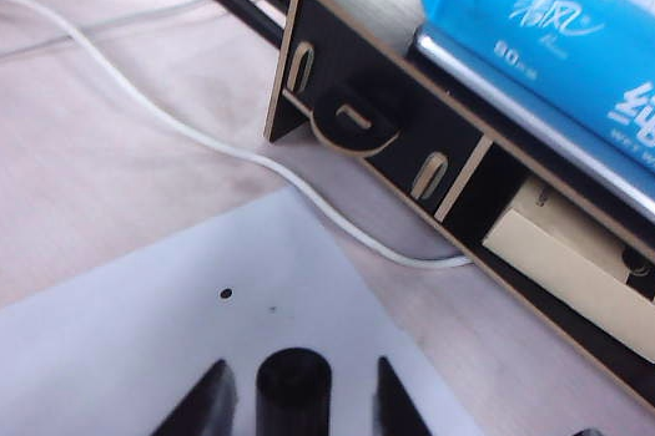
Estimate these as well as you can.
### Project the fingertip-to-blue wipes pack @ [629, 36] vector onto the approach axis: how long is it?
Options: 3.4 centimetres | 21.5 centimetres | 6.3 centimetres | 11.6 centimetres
11.6 centimetres

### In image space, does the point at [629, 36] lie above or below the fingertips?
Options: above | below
above

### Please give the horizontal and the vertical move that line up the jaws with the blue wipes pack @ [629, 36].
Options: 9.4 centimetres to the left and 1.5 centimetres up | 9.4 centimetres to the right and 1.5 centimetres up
9.4 centimetres to the right and 1.5 centimetres up

